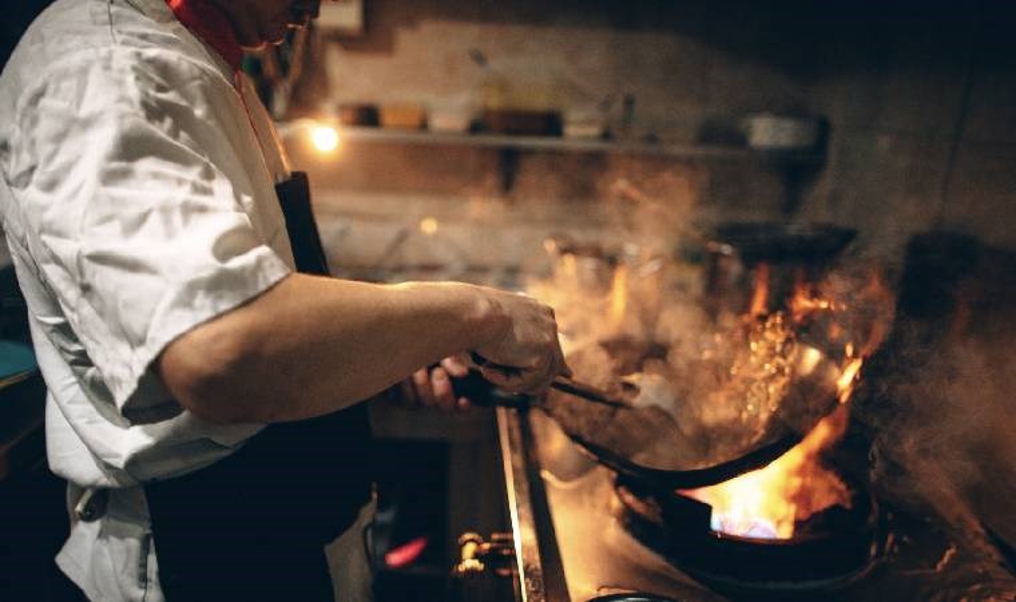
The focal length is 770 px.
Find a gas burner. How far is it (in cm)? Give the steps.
Pixel: (755, 558)
Edges: (619, 521), (876, 558)
Size in pixels = √((876 − 619)² + (558 − 521)²) = 260 px
Actual size ≈ 31.0 cm
Distance from the camera = focal length × actual size / size in pixels = 770 × 31.0 / 260 = 91.8 cm
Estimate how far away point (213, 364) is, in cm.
57.9
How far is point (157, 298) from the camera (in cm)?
57.4
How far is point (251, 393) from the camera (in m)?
0.600
